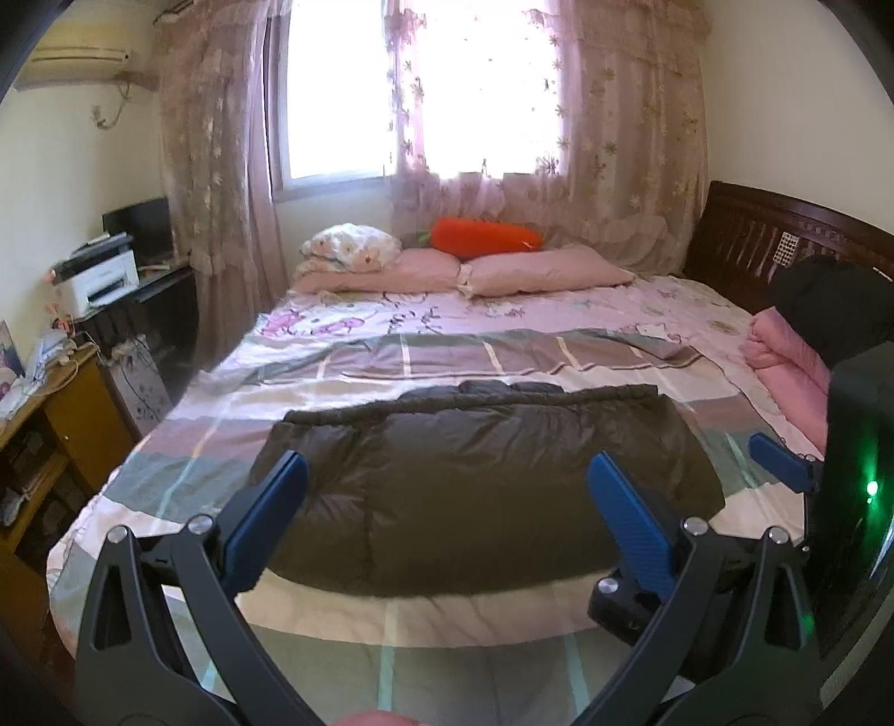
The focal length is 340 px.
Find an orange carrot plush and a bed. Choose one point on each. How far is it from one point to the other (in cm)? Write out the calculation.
Orange carrot plush: pixel (484, 238), depth ≈ 127.7 cm
Bed: pixel (185, 447), depth ≈ 46.7 cm
Offset across the image ≈ 87.3 cm
Depth offset = 127.7 − 46.7 = 81.0 cm
Distance = √(offset across the image² + depth offset²) = √(87.3² + 81.0²) = 119.1 cm
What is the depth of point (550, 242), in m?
1.37
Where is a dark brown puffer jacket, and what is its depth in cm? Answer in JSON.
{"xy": [481, 486], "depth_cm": 29.1}
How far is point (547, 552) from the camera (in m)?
0.27
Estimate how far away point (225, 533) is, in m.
0.07
